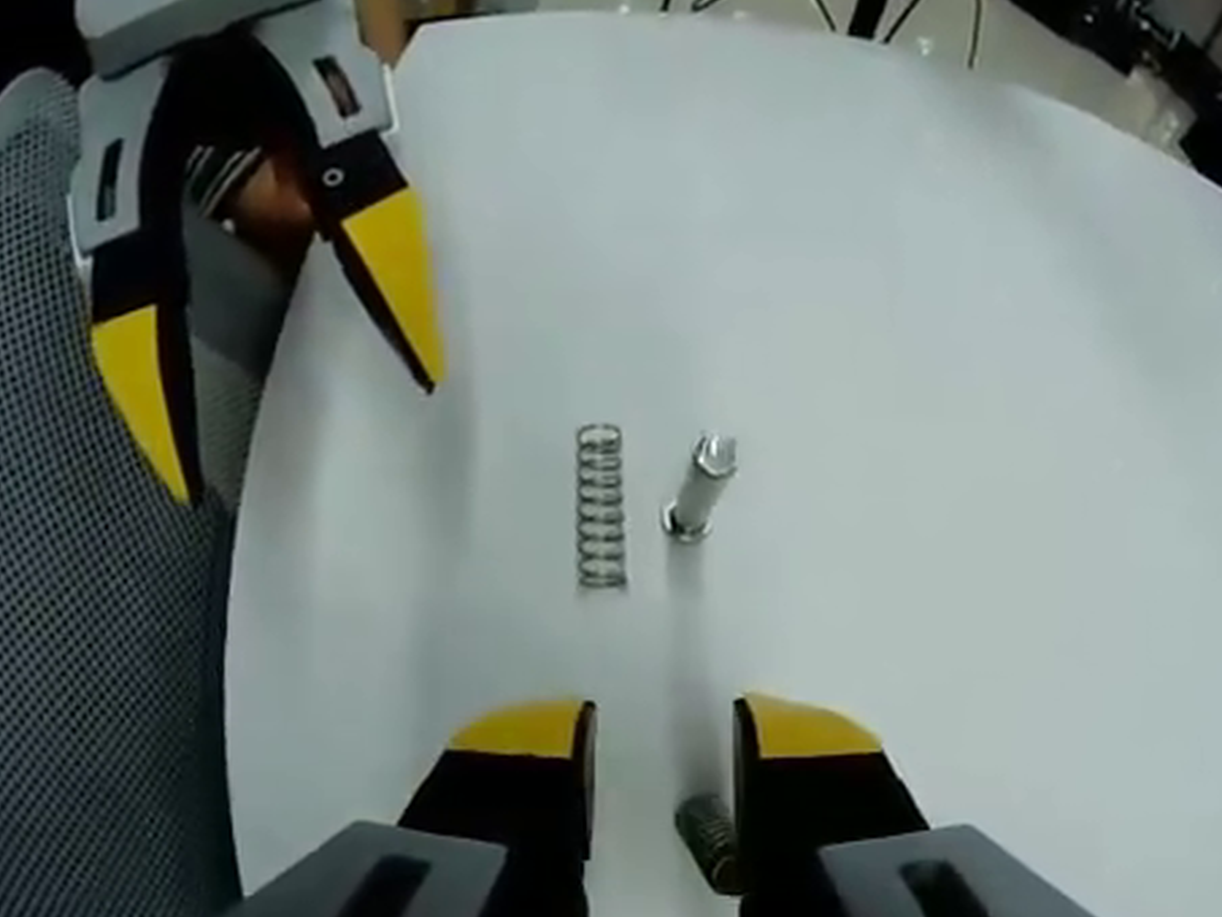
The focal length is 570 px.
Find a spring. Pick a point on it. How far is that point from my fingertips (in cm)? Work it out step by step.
Where the fingertips would meet: at (656, 713), depth: about 12.5 cm
Spring: at (601, 523), depth: about 18.5 cm
Ahead = object depth - fingertip depth = 18.5 - 12.5 = 6.0 cm
Right of the fingertips: about -1.6 cm
Down from the fingertips: about -3.9 cm
Straight-line distance = sqrt(ahead^2 + right^2 + down^2) = sqrt(6.0^2 + (-1.6)^2 + (-3.9)^2) = 7.3 cm
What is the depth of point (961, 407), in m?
0.215
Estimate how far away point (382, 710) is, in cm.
15.6
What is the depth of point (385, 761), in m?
0.149
